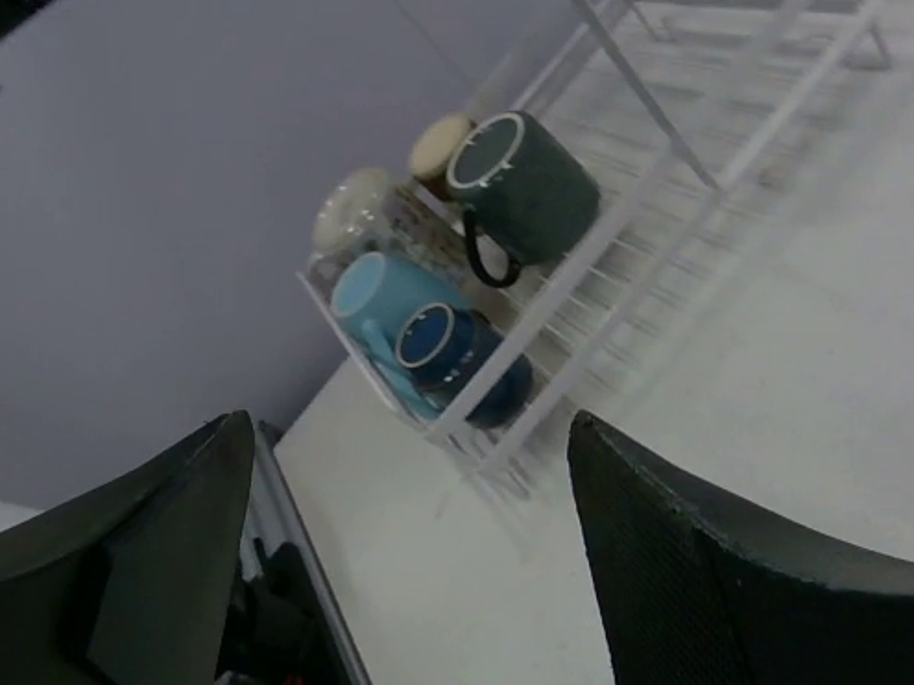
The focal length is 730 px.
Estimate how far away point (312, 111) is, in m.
0.70
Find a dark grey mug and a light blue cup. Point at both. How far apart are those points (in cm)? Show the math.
Dark grey mug: at (529, 194), depth ≈ 52.0 cm
Light blue cup: at (384, 288), depth ≈ 51.3 cm
Gap in the image plane ≈ 12.3 cm
Depth gap = 52.0 - 51.3 = 0.7 cm
Straight-line distance = √(gap in the image plane² + depth gap²) = √(12.3² + 0.7²) = 12.3 cm
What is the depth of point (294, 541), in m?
0.66
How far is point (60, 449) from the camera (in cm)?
74.9
